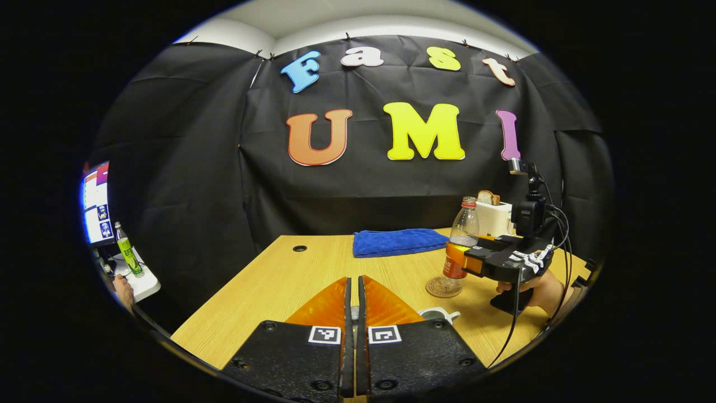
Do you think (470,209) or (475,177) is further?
(475,177)

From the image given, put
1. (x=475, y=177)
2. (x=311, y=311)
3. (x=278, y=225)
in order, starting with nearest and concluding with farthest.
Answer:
(x=311, y=311), (x=475, y=177), (x=278, y=225)

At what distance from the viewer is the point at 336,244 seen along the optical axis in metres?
0.629

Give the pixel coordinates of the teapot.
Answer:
(439, 314)

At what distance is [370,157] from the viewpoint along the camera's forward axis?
674 mm

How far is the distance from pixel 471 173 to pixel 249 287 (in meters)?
0.874

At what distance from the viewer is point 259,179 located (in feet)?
2.401

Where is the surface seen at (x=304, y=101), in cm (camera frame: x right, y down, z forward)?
(-24.3, -56.0, 68.6)

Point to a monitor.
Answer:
(96, 202)

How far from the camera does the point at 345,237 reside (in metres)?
0.700

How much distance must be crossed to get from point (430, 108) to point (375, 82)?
11.12 inches

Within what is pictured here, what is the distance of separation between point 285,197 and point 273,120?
16.80 inches

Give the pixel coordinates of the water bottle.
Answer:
[463, 235]

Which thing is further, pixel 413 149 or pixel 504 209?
pixel 413 149

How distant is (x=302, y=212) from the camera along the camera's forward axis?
0.730 m

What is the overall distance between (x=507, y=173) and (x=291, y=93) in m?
1.128

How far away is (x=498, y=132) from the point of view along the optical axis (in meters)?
0.560

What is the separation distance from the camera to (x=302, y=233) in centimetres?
76.0

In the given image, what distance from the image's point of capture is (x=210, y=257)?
0.527m

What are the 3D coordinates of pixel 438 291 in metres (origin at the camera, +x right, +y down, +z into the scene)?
(0.183, 0.214, 0.321)
